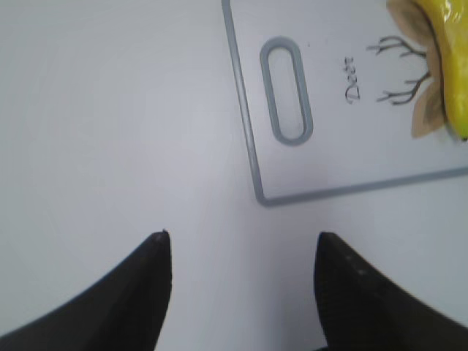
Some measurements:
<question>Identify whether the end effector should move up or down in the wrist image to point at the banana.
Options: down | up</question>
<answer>up</answer>
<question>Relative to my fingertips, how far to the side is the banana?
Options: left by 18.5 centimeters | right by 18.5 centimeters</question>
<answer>right by 18.5 centimeters</answer>
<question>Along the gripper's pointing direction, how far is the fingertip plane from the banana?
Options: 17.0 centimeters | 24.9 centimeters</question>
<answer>24.9 centimeters</answer>
